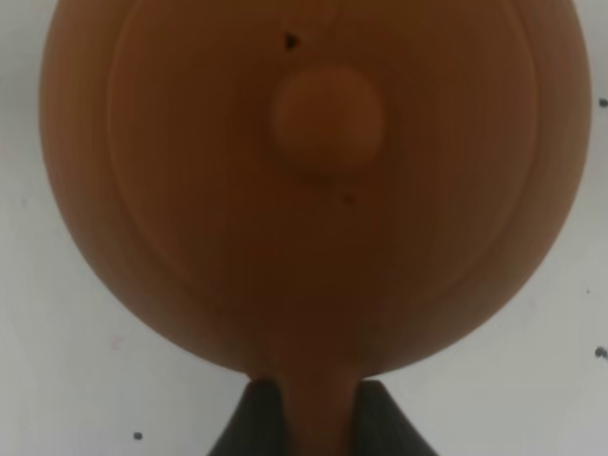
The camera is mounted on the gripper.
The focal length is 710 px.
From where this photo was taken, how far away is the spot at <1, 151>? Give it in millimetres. 199mm.
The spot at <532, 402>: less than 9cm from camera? no
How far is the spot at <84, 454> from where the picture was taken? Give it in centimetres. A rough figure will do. Around 22cm.
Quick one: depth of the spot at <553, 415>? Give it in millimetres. Maybe 209mm.
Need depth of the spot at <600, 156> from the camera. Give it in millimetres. Close to 185mm.
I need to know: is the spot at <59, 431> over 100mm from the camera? yes
